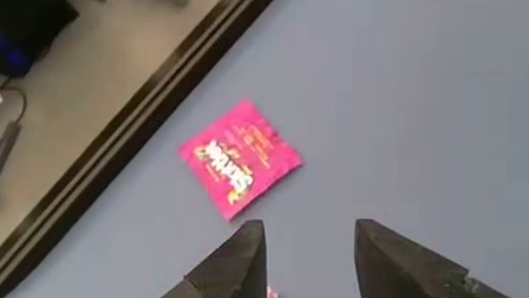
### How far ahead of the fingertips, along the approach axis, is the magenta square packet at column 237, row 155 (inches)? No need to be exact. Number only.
10

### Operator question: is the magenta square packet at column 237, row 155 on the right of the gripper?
No.

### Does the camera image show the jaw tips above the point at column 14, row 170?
No.

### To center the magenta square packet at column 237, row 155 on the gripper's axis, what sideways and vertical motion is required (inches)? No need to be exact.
left by 1, then down by 2

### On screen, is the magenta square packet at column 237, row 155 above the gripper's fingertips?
Yes.

